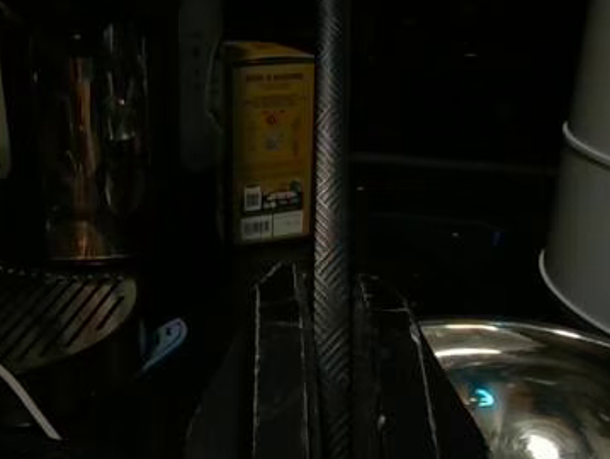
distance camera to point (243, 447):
0.07 m
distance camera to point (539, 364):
0.29 m
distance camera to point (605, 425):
0.28 m
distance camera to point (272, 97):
0.49 m
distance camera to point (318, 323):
0.09 m
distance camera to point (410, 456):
0.07 m
